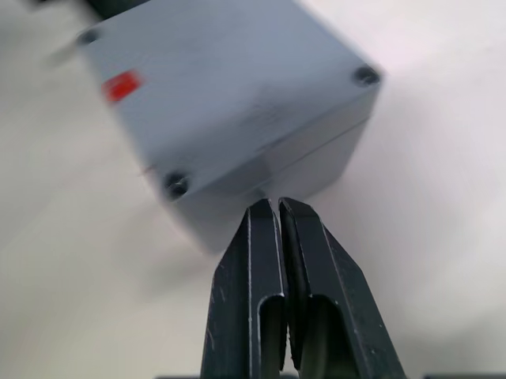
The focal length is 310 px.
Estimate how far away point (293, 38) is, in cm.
9.7
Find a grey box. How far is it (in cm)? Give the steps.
Position in the image: (251, 103)
Edges: (136, 150), (330, 33)
Apparent span = sqrt((330 - 136)**2 + (150 - 33)**2) = 227 px
Physical span ~ 6.9 cm
Distance from the camera = focal length * physical span / apparent span = 310 * 6.9 / 227 = 9.4 cm
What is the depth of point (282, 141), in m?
0.08
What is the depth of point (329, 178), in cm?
12.2
